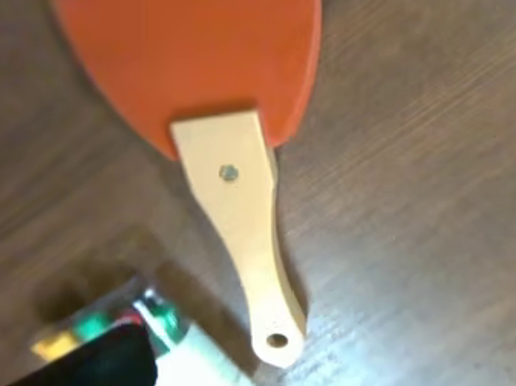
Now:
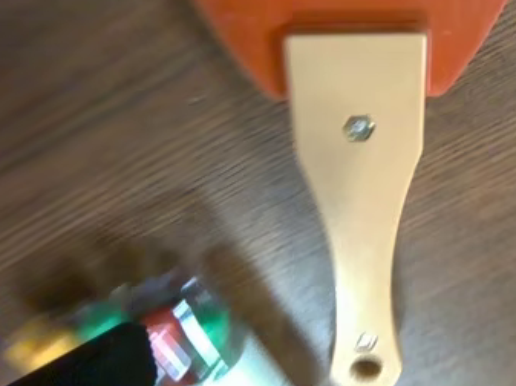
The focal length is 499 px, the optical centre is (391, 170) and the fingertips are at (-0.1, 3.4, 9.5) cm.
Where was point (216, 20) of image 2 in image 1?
[130, 119]
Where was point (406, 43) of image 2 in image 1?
[244, 119]
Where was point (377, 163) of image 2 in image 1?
[247, 195]
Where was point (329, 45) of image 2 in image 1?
[197, 125]
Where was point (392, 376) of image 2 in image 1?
[297, 346]
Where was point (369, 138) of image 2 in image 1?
[237, 179]
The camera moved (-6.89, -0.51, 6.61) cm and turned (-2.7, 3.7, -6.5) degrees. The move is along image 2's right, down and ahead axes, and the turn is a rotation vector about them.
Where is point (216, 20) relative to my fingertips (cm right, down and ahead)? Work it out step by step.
Match in image 1: (130, 119)
Lens distortion: small
Corrected for the turn = (130, 119) rotated by (2.7, -3.7, 6.5) degrees = (95, 60)
Disparity in x = 95 - 216 = -121 px
Pixels from centre = 95 - 391 = -296 px
Depth = (focal length × move right - pixels from centre × move ahead) / disparity = (499 × (-6.89) - (-296) × 6.61) / (-121) = (-3438.11 - (-1956.56)) / (-121) = -1481.55 / (-121) = 12.2 cm
Right of the camera = (x - centre x) × depth / focal length = (216 - 391) × 12.2 / 499 = -4.3 cm
Down from the camera = (y - centre y) × depth / focal length = (20 - 170) × 12.2 / 499 = -3.7 cm
Offset = (right, down, depth) - fingertips = (-4.3, -3.7, 12.2) - (-0.1, 3.4, 9.5) = (-4.2, -7.1, 2.7) cm
Is that point where the fingertips would close? no
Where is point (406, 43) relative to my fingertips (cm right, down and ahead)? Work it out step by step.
Match in image 1: (244, 119)
Lens distortion: small
Corrected for the turn = (244, 119) rotated by (2.7, -3.7, 6.5) degrees = (216, 75)
Disparity in x = 216 - 406 = -190 px
Pixels from centre = 216 - 391 = -175 px
Depth = (focal length × move right - pixels from centre × move ahead) / disparity = (499 × (-6.89) - (-175) × 6.61) / (-190) = (-3438.11 - (-1156.75)) / (-190) = -2281.36 / (-190) = 12.0 cm
Right of the camera = (x - centre x) × depth / focal length = (406 - 391) × 12.0 / 499 = 0.4 cm
Down from the camera = (y - centre y) × depth / focal length = (43 - 170) × 12.0 / 499 = -3.1 cm
Offset = (right, down, depth) - fingertips = (0.4, -3.1, 12.0) - (-0.1, 3.4, 9.5) = (0.5, -6.5, 2.5) cm
Is that point where the fingertips would close? no
